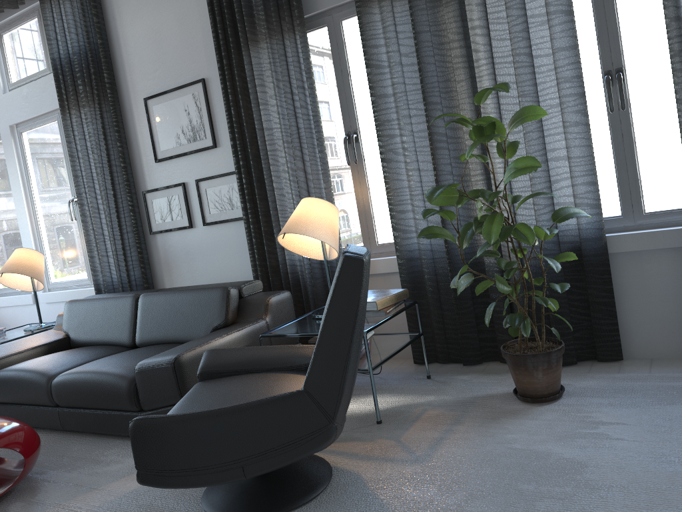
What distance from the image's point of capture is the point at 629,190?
2.78 meters

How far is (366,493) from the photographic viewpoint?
1.98m

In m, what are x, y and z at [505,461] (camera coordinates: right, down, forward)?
(0.57, 0.79, 2.03)

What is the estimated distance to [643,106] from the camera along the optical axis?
273cm

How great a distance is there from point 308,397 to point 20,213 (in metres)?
4.38

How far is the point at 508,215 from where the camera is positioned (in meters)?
2.46

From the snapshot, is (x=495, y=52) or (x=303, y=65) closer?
(x=495, y=52)

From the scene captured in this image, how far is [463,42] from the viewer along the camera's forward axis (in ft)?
9.64

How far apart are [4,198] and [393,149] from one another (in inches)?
157

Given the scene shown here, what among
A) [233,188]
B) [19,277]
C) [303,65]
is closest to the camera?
[303,65]

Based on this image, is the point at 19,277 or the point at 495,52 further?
the point at 19,277

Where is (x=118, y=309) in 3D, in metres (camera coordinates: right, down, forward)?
(-1.36, 0.47, 3.62)

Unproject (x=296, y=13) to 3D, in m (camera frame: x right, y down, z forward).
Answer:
(-0.25, -1.26, 3.39)

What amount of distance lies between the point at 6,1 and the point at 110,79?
1.23m

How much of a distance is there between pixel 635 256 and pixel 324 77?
77.7 inches

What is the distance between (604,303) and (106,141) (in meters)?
3.50

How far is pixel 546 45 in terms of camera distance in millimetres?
2804

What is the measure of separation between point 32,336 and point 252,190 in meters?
1.76

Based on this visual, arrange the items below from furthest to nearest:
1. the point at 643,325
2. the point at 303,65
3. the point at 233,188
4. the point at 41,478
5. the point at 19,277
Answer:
the point at 19,277 → the point at 233,188 → the point at 303,65 → the point at 643,325 → the point at 41,478

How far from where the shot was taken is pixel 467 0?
293 centimetres

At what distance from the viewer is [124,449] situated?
2.73 m

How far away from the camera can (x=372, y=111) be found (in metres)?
3.42

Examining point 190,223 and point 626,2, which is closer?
point 626,2
